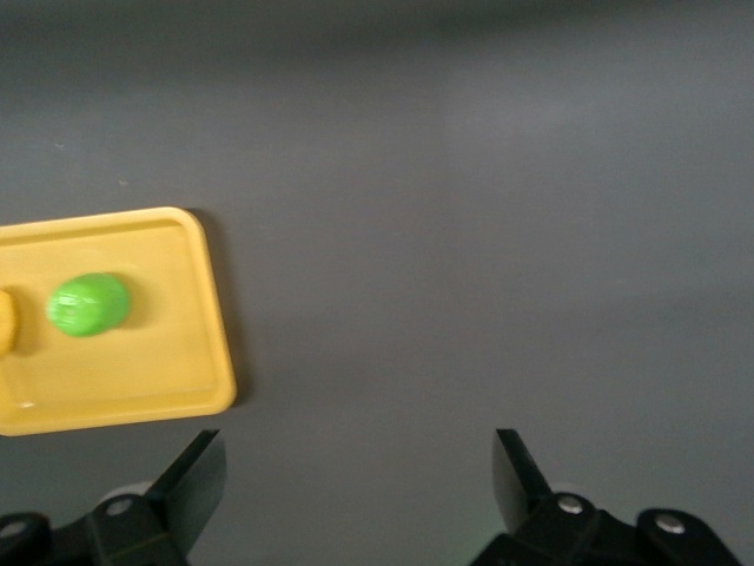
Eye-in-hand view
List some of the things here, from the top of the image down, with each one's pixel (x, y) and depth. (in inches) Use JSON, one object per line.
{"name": "green lime", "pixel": [87, 304], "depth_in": 20.1}
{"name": "yellow tray", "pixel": [170, 359], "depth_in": 23.1}

